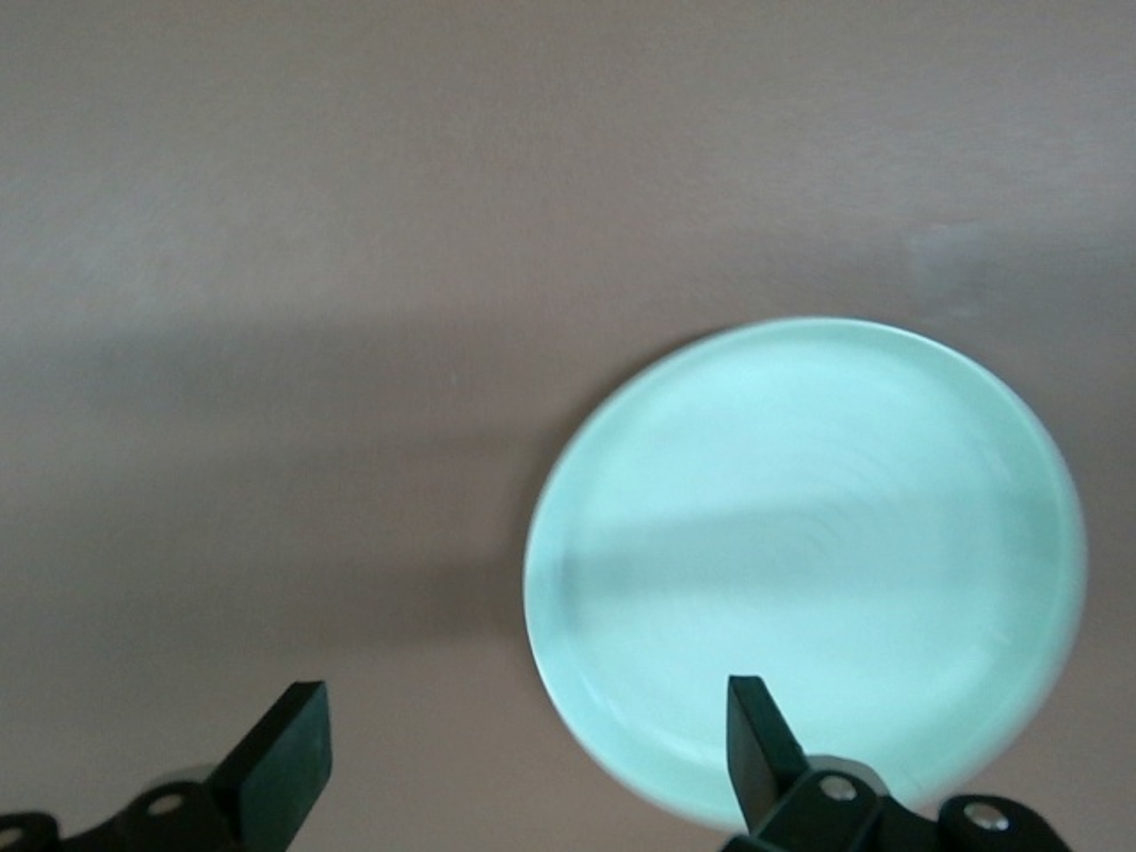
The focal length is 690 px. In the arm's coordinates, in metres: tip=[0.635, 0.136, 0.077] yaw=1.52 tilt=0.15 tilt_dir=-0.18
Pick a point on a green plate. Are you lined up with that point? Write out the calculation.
Green plate: pixel (804, 570)
Where the gripper would land: (548, 559)
Gap right in the image ≈ 0.093 m
Gap up in the image ≈ -0.009 m
Image right, in the arm's axes = (cos(yaw), sin(yaw)) = (cos(1.52), sin(1.52)) = (0.051, 0.999)
Image up, in the arm's axes = (-sin(yaw), cos(yaw)) = (-0.999, 0.051)
Move = gap right × image right + gap up × image up = 0.093 × (0.051, 0.999) + (-0.009) × (-0.999, 0.051) = (0.014, 0.092) m
New position = tip + move = (0.635, 0.136) + (0.014, 0.092) = (0.649, 0.228) m
Length of the move = √(0.014² + 0.092²) = 0.093 m
Lined up (within 0.02 m)? 0.093 ≥ 0.02, so no
